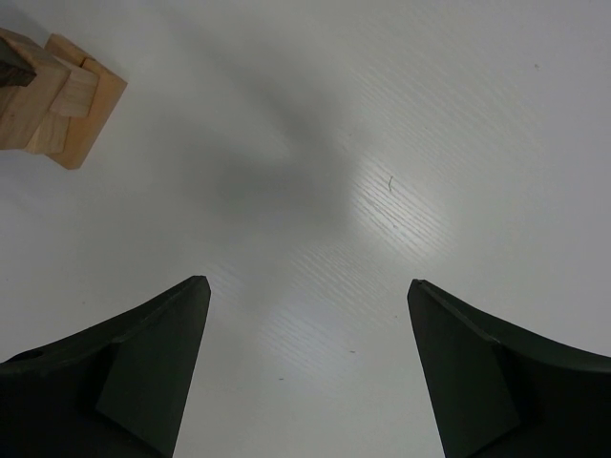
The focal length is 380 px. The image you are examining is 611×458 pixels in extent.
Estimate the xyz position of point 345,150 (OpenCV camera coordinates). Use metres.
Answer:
(0.024, -0.061, 0.276)

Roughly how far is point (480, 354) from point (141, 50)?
0.279 metres

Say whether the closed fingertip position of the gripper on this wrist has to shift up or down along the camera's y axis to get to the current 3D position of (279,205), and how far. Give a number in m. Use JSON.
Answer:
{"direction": "up", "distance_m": 0.043}

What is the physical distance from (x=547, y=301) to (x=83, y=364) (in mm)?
338

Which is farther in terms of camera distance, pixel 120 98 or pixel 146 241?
pixel 146 241

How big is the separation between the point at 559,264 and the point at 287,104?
9.79 inches

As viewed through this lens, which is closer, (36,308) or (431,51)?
(431,51)

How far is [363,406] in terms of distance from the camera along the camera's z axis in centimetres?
33.3

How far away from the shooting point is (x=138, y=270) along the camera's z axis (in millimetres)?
299

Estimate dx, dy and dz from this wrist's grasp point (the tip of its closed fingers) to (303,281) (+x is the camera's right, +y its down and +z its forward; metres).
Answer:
(-0.005, 0.017, 0.153)

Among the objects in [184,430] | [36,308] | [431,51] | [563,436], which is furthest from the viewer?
[184,430]

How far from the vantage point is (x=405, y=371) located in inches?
12.76

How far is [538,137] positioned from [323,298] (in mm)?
203

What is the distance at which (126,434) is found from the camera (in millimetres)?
84

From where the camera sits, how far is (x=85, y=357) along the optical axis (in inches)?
2.84

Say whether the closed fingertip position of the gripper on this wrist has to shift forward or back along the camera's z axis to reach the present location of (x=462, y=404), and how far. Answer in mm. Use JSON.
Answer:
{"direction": "back", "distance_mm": 53}

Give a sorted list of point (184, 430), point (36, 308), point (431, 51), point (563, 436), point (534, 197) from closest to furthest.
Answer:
point (563, 436) → point (431, 51) → point (534, 197) → point (36, 308) → point (184, 430)

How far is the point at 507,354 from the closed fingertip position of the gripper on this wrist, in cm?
8.5

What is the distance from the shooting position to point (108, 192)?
0.926 feet

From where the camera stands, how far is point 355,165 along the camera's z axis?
27.9 cm

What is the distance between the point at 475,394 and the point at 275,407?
28.1 centimetres

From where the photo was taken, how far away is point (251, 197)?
28.4 cm

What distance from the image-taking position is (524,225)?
29.1 cm

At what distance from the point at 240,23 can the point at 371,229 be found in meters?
0.173

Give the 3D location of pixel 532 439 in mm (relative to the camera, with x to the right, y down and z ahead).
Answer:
(40, 37, 67)

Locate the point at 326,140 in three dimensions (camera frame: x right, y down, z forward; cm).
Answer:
(1.0, -6.8, 27.4)

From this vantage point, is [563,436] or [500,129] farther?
[500,129]
